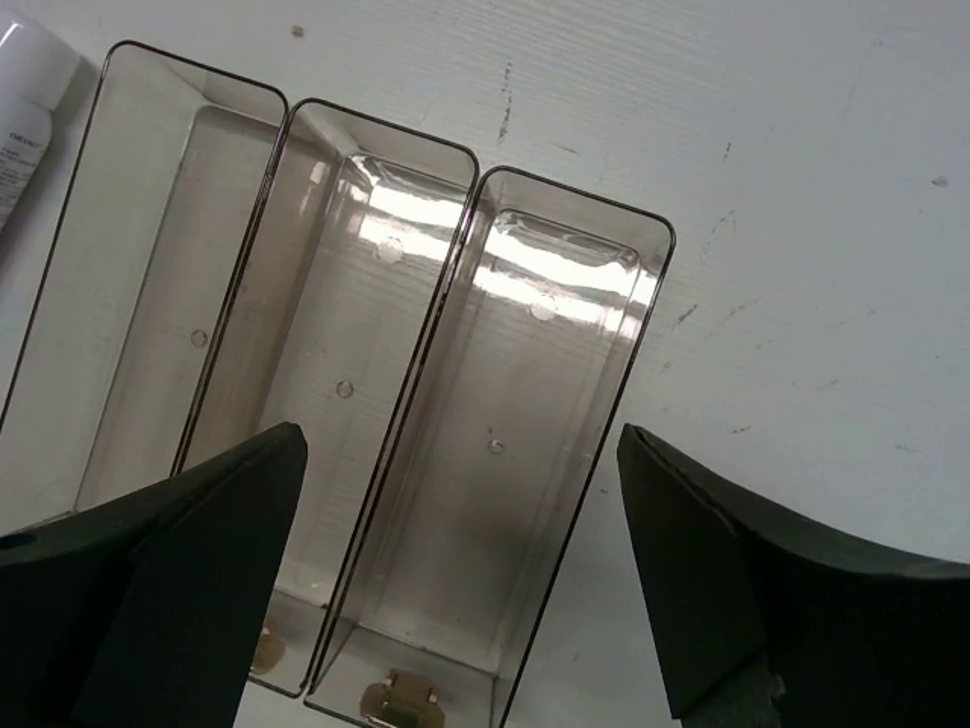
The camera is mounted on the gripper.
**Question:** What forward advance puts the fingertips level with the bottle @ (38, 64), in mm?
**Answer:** 201 mm

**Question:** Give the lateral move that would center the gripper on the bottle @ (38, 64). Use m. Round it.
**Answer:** 0.20 m to the left

